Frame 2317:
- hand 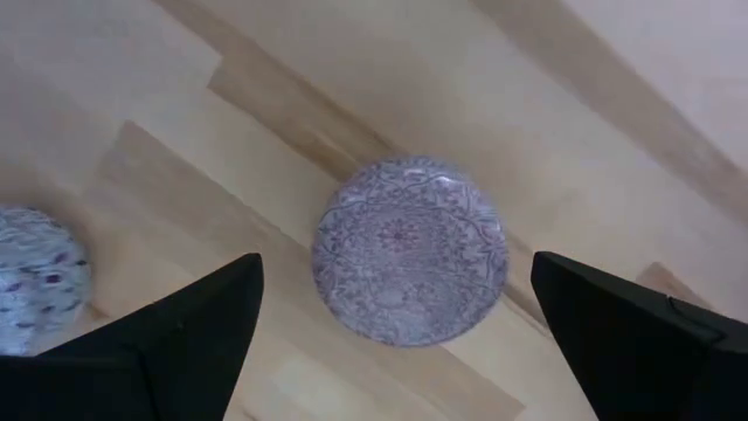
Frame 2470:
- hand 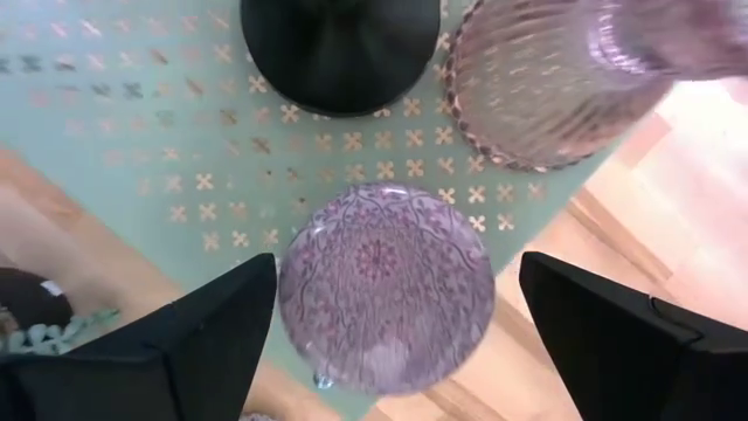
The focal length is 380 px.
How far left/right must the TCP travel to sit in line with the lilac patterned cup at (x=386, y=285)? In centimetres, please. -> left: 0.6
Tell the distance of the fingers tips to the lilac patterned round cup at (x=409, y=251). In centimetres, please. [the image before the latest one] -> 0.6
